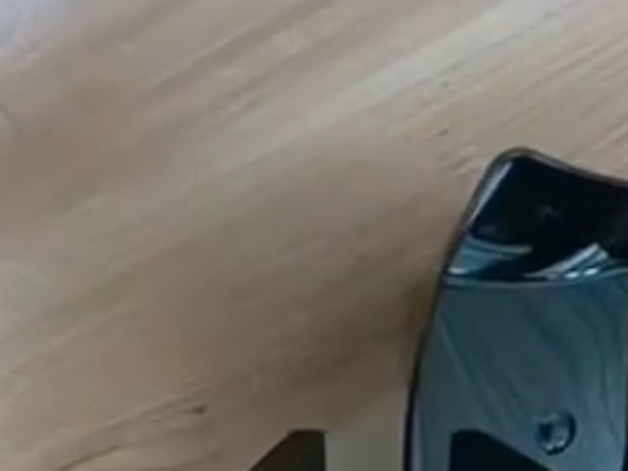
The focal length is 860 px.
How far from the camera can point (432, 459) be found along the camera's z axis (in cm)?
12.4

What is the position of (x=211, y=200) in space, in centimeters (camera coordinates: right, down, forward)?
(-1.4, -0.4, 11.6)

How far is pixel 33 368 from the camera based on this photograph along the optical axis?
11.1 cm

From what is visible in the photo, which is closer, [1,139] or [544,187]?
[1,139]

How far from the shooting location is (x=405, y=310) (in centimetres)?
12.8

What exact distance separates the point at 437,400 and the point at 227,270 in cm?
3.6

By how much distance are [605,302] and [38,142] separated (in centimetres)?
8.2

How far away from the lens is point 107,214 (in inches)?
4.38

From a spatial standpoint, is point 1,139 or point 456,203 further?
point 456,203

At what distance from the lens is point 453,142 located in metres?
0.13

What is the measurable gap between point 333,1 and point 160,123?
0.03 m

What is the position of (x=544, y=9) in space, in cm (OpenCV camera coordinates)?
(3.3, -3.2, 12.9)

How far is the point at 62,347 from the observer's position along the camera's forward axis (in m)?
0.11

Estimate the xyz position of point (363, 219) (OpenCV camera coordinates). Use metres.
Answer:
(0.007, -0.002, 0.123)

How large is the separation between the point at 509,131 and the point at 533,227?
1.5 centimetres

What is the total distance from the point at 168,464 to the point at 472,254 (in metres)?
0.05

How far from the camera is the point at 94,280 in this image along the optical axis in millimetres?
112

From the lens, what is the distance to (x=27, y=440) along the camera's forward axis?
0.11m

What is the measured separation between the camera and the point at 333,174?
0.12 meters

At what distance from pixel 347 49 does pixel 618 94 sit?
4.5 centimetres
